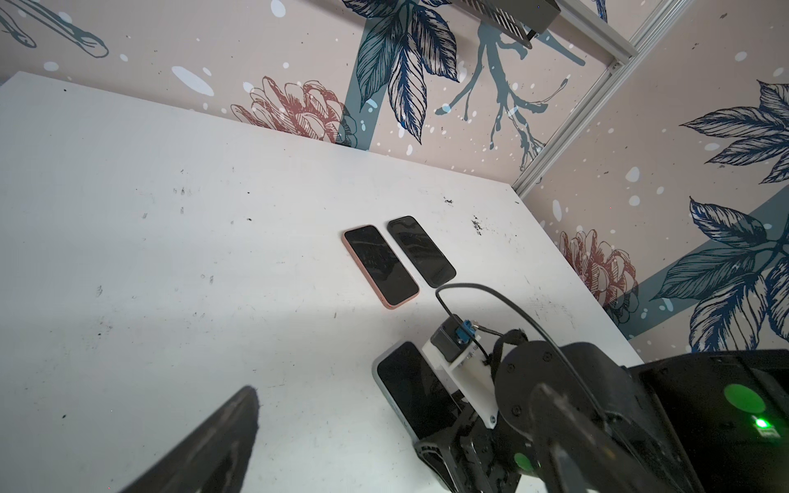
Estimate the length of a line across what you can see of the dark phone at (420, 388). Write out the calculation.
Real span ≈ 6.7 cm
Edges: (395, 405), (437, 377)
Span in the image = √((437 - 395)² + (405 - 377)²) = 50 px
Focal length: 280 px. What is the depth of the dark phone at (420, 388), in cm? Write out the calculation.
Distance from the camera = focal length · real span / span in the image = 280 · 6.7 / 50 = 37.5 cm
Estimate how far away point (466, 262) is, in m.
0.57
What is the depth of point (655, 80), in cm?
65.5
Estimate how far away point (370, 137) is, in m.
0.69
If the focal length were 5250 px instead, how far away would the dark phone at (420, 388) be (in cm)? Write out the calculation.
Distance from the camera = focal length · real span / span in the image = 5250 · 6.7 / 50 = 703.5 cm
